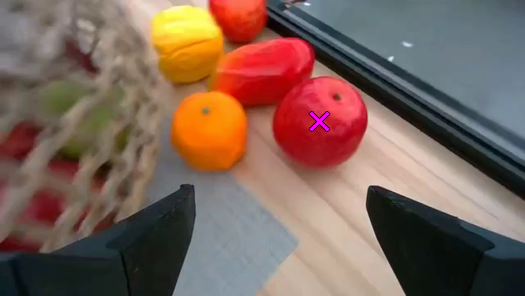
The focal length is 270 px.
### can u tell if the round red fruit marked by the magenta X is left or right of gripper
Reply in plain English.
With the gripper as reference, the round red fruit marked by the magenta X sits to the right.

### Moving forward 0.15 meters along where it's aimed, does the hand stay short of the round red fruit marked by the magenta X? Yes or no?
no

